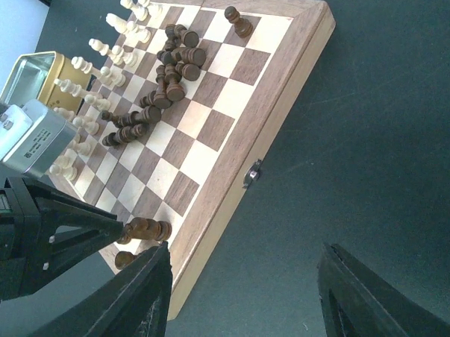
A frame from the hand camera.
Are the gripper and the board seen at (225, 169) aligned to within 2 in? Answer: yes
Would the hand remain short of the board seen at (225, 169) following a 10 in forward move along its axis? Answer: no
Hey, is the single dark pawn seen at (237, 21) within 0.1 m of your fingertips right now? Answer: no
